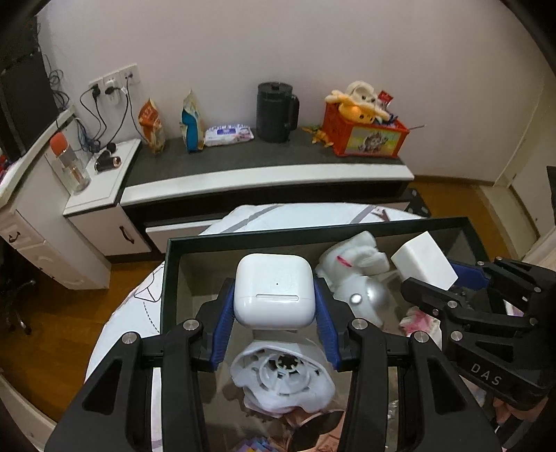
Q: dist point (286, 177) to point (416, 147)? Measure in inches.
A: 40.7
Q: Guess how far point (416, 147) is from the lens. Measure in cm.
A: 109.9
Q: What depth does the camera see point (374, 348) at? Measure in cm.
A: 6.0
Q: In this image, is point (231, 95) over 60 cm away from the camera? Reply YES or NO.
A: YES
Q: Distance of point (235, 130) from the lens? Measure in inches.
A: 31.9
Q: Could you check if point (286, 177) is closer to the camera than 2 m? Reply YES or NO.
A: YES
